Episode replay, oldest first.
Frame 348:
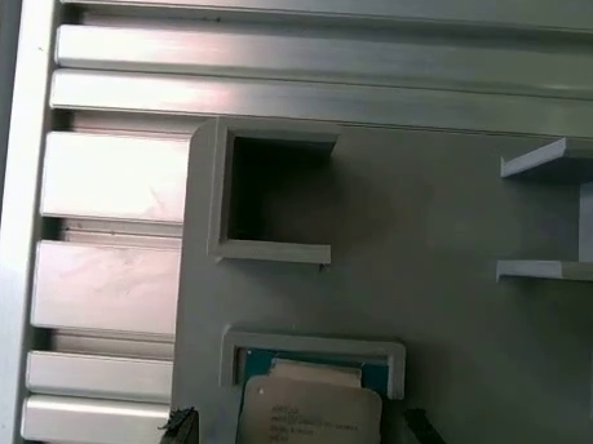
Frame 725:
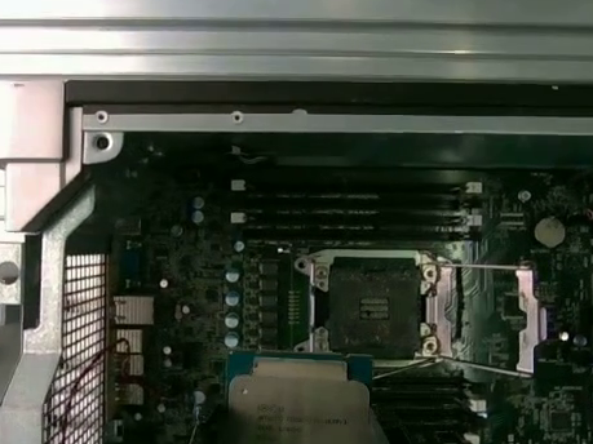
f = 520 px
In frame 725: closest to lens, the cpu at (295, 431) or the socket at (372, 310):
the cpu
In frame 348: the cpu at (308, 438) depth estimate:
15.7 cm
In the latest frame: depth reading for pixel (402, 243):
33.6 cm
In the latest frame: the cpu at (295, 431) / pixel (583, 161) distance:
25.1 cm
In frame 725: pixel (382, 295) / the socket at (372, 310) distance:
1.2 cm
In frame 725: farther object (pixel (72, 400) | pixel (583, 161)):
pixel (583, 161)
